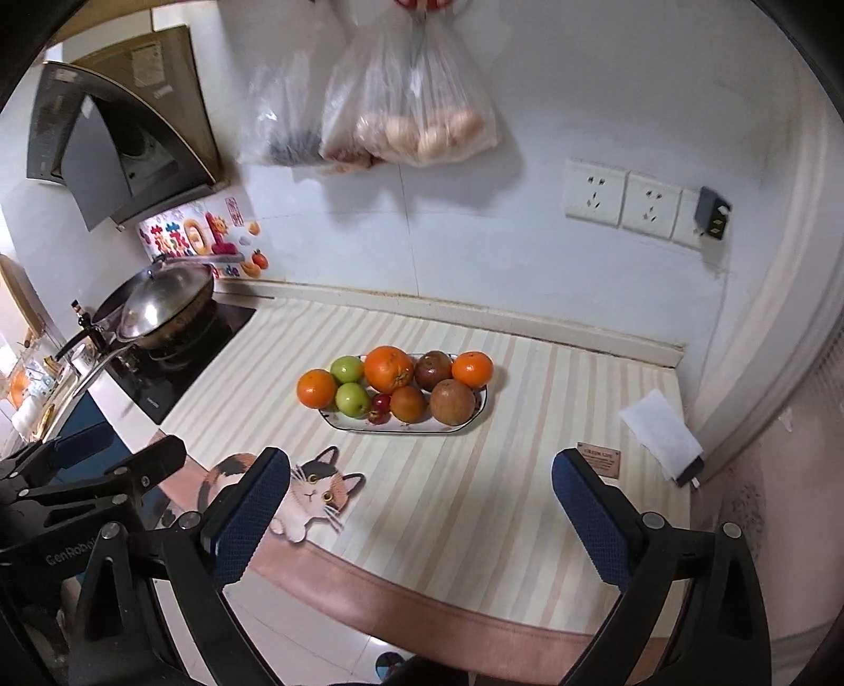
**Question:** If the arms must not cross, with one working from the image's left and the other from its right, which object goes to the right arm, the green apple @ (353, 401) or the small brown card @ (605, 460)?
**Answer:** The small brown card

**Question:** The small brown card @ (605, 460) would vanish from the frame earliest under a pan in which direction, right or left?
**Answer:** Left

